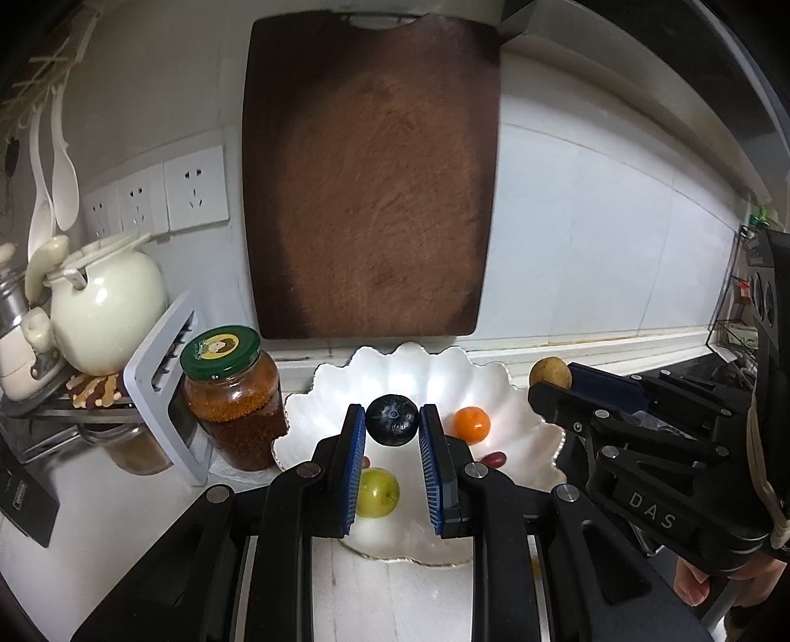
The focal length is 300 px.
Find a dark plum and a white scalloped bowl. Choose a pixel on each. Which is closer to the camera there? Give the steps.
Dark plum: pixel (393, 420), depth ≈ 11.6 cm
White scalloped bowl: pixel (493, 381), depth ≈ 36.4 cm
Comparison: 11.6 < 36.4
Closer: dark plum
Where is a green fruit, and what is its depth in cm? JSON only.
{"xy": [379, 492], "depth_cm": 23.7}
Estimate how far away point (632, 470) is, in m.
0.067
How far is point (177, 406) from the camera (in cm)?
25.1
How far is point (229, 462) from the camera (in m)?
0.286
